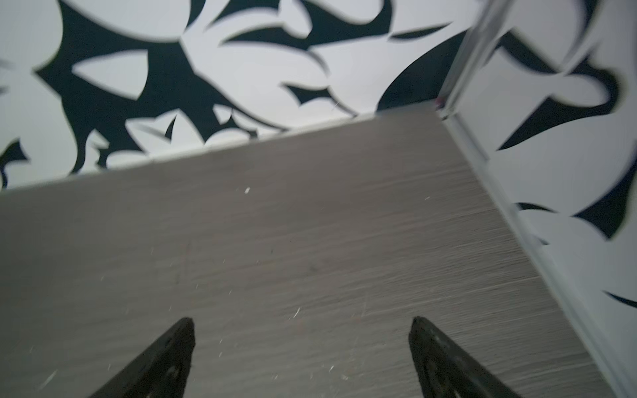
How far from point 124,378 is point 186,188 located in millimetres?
406

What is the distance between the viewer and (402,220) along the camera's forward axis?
35.2 centimetres

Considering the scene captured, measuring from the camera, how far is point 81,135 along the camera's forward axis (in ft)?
1.422

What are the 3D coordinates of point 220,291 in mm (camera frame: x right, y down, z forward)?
(-123, 125, 329)

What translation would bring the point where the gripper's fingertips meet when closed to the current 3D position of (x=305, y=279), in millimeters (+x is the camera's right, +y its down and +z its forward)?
(4, 56, 231)

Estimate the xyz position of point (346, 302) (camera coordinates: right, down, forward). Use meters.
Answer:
(0.058, 0.130, 0.306)

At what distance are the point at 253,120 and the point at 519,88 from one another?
0.455 metres

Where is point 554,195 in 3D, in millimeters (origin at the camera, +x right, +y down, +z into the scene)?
(367, -8, 325)

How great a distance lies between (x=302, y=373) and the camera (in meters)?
0.275

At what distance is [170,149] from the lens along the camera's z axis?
0.487m

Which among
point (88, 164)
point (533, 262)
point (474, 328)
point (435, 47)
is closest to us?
point (474, 328)

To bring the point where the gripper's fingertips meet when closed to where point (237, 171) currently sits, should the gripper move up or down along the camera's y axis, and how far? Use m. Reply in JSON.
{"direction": "up", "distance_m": 0.103}

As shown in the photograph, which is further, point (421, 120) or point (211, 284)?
point (421, 120)

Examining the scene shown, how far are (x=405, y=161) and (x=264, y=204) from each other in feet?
0.867

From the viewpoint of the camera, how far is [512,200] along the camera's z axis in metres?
0.386

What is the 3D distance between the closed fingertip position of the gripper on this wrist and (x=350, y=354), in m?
0.233

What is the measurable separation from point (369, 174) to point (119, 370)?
0.455 meters

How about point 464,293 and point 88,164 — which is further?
point 88,164

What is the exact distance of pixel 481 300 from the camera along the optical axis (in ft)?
0.956

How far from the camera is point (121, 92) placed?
0.381 meters

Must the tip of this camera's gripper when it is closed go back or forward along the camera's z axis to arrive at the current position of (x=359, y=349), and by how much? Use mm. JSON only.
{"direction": "forward", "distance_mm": 186}

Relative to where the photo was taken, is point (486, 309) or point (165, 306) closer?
point (486, 309)

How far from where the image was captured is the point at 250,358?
28.8cm

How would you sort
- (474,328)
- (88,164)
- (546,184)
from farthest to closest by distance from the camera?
1. (88,164)
2. (546,184)
3. (474,328)

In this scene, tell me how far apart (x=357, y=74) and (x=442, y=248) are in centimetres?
32.1

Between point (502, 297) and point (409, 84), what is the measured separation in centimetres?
38.0

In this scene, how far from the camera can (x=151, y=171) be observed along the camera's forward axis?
456mm
